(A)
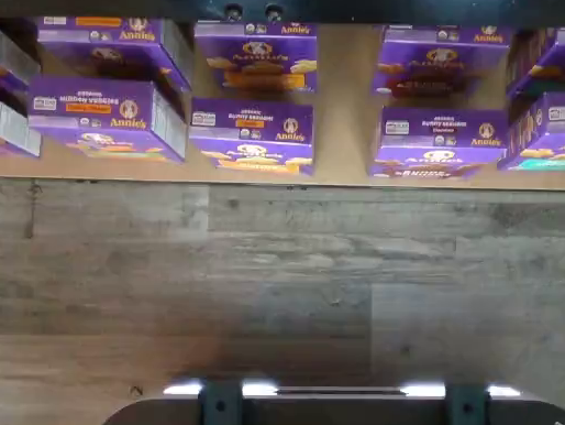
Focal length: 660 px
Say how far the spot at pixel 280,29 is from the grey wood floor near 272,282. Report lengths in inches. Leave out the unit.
15.6

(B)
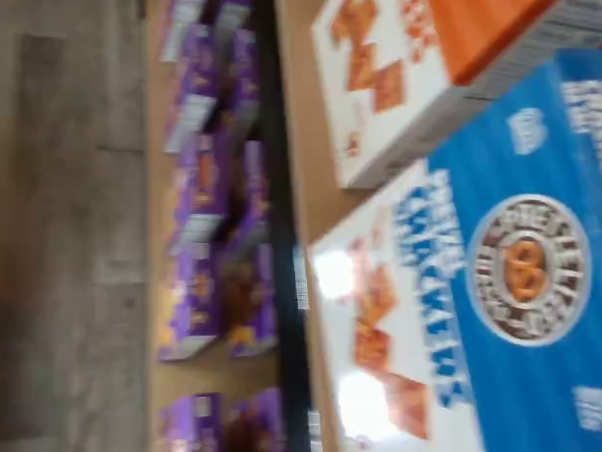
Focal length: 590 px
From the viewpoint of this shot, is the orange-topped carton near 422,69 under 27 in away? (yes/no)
Yes

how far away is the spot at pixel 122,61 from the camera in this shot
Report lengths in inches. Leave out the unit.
49.4

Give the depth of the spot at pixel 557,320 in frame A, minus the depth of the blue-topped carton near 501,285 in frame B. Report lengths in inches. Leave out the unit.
28.9

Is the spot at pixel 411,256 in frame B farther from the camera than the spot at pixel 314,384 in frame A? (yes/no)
No

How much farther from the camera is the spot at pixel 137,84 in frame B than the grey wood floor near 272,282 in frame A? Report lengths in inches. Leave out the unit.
9.7

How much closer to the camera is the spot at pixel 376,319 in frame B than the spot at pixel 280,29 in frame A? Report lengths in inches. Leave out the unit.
17.2

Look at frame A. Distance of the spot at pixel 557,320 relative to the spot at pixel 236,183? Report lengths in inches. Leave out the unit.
20.5

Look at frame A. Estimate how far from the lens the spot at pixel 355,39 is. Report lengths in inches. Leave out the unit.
37.8

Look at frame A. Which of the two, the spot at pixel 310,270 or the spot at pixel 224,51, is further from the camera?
spot at pixel 310,270

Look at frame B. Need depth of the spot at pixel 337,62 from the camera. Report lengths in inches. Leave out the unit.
17.2

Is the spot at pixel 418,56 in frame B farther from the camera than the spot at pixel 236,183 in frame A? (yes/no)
No

